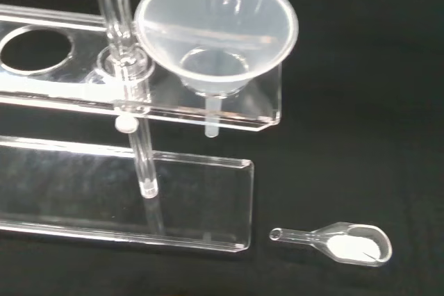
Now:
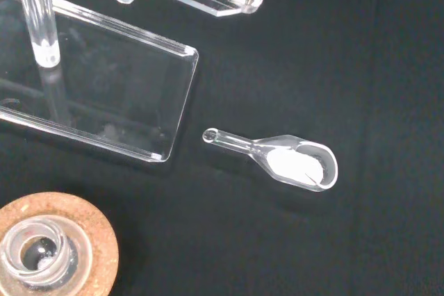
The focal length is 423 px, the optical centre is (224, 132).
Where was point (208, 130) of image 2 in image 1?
[273, 231]
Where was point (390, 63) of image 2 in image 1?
[415, 147]
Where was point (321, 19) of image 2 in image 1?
[345, 126]
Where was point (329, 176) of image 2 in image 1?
[384, 251]
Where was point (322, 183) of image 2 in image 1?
[380, 258]
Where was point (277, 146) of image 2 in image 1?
[333, 233]
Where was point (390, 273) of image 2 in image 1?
out of view
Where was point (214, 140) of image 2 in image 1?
[279, 237]
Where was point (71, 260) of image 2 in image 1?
out of view
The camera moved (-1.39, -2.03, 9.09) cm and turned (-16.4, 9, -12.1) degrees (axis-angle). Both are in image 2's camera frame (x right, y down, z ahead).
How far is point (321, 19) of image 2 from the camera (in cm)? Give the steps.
Match in image 1: (345, 126)
Lens distortion: small
Corrected for the turn = (345, 126) rotated by (16.4, -9, 12.1) degrees = (290, 23)
Shift in x = 290 - 321 = -31 px
Pixels from centre = 290 - 224 = 66 px
Depth = (focal length * move right - pixels from centre * move ahead) / shift = (423 * (-1.39) - 66 * 9.09) / (-31) = (-587.97 - 599.94) / (-31) = -1187.91 / (-31) = 38.3 cm
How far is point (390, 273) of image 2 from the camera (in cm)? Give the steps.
Match in image 1: out of view, so can't triangulate
Depth by eye ~ 32.7 cm
